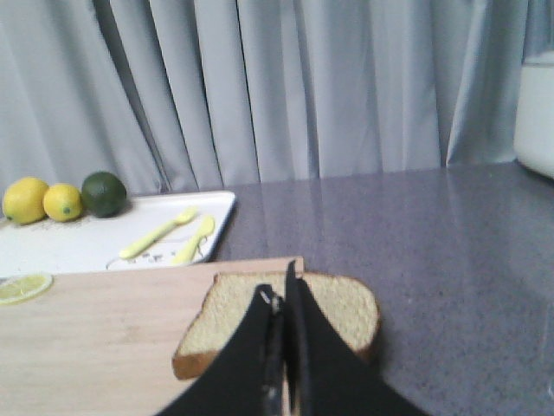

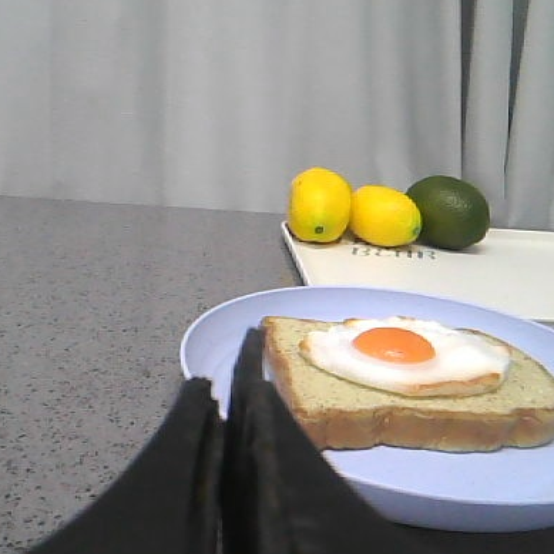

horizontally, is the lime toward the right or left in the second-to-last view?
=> left
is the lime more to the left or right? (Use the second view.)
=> right
